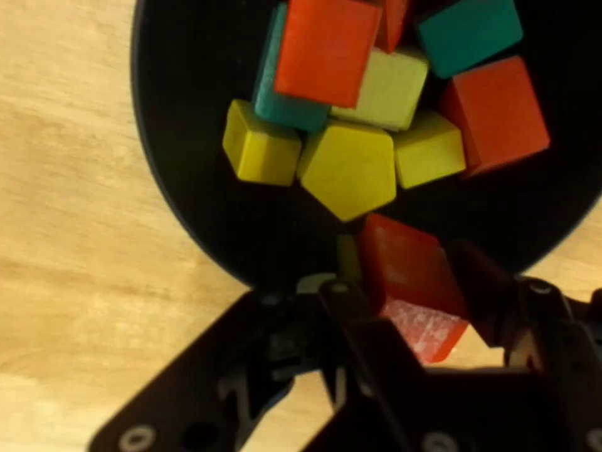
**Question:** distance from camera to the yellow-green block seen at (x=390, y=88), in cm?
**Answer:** 17.1 centimetres, roughly.

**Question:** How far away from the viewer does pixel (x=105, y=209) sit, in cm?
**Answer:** Its depth is about 22.6 centimetres.

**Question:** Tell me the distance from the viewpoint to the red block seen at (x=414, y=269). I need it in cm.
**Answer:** It's 14.7 centimetres away.

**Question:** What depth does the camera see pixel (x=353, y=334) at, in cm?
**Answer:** The camera is 9.7 centimetres from pixel (x=353, y=334).

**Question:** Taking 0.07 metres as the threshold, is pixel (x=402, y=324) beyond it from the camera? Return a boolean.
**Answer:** true

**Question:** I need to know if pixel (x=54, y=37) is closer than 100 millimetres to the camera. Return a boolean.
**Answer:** false

